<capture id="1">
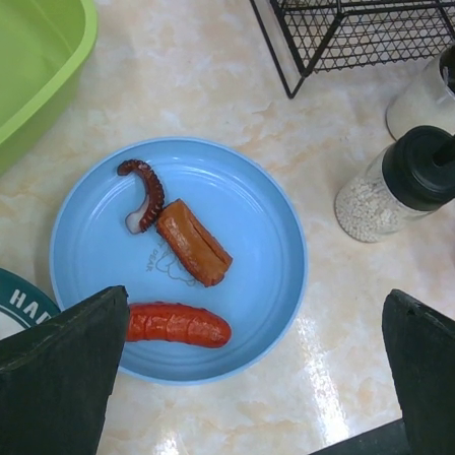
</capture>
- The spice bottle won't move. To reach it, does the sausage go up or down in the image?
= up
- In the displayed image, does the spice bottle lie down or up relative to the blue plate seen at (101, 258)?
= up
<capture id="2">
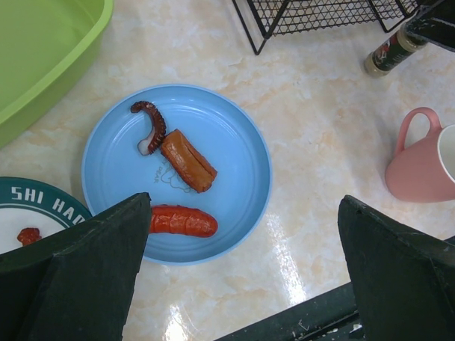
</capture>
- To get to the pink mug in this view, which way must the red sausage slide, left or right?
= right
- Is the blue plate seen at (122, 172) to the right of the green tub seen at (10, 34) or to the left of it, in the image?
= right
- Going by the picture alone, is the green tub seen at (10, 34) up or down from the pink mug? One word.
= up
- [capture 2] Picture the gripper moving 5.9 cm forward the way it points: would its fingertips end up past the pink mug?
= nope
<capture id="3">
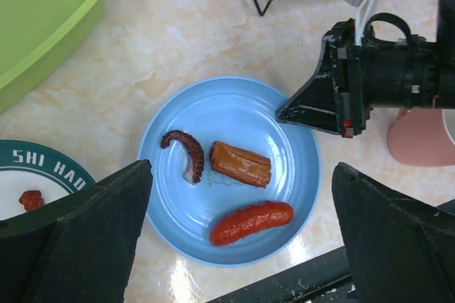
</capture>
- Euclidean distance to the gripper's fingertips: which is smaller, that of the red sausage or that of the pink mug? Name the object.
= red sausage
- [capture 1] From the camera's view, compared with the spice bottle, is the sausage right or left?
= left
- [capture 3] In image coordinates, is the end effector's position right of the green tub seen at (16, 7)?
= yep
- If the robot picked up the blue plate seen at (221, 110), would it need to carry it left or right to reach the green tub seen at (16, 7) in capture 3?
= left
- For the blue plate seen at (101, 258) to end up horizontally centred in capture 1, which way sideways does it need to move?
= right
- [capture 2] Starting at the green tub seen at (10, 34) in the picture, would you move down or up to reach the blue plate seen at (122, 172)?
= down
